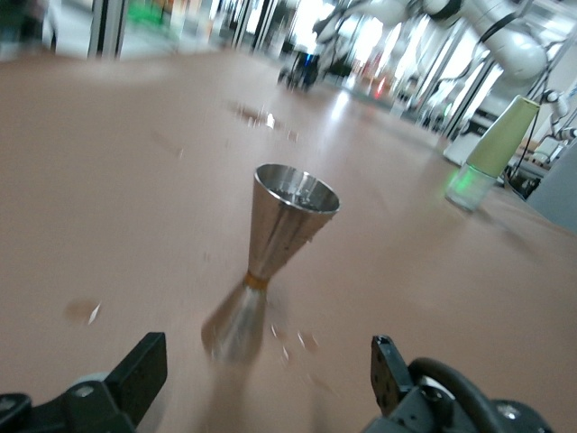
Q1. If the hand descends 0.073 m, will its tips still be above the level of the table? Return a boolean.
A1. false

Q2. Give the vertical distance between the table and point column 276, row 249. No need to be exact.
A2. Its height is 0.07 m.

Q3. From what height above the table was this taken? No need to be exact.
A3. The camera is at 0.19 m.

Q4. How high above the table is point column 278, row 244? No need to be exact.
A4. Its height is 0.08 m.

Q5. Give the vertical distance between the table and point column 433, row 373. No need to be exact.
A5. It's 0.11 m up.

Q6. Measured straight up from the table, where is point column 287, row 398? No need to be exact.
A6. It's 0.00 m up.

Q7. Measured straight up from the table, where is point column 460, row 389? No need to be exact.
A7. It's 0.12 m up.

